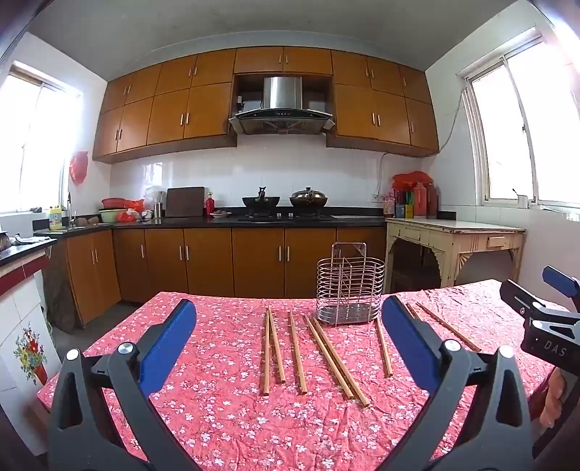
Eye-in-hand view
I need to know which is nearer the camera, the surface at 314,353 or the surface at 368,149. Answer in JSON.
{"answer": "surface at 314,353"}

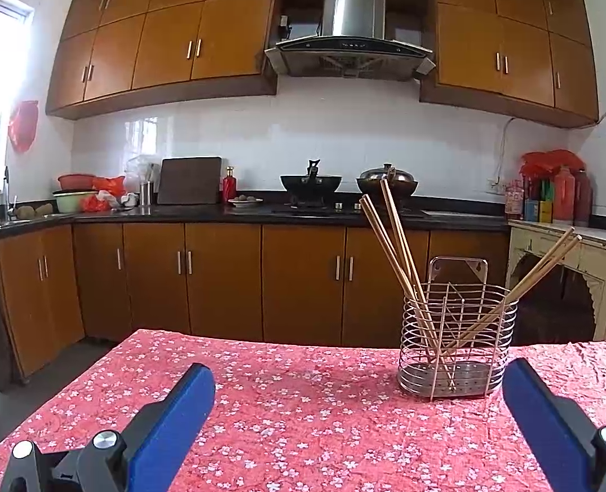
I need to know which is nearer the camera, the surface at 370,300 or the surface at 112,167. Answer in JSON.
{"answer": "surface at 370,300"}

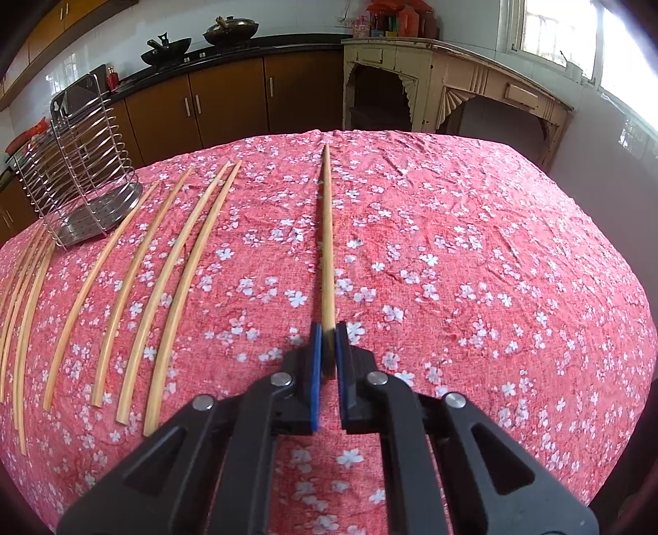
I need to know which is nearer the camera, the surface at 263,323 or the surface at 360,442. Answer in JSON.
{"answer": "surface at 360,442"}

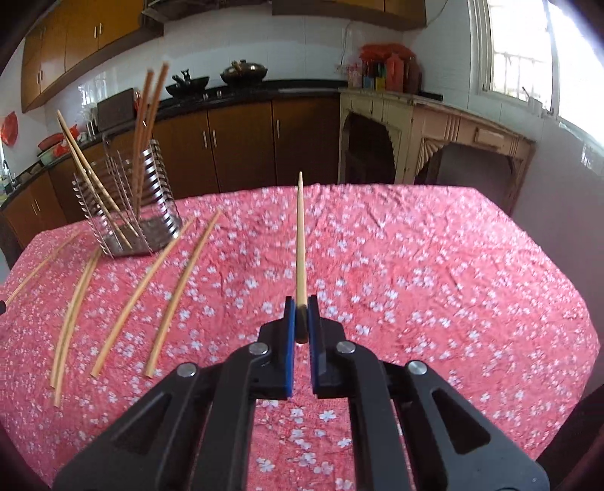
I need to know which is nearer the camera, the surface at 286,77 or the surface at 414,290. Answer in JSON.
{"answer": "surface at 414,290"}

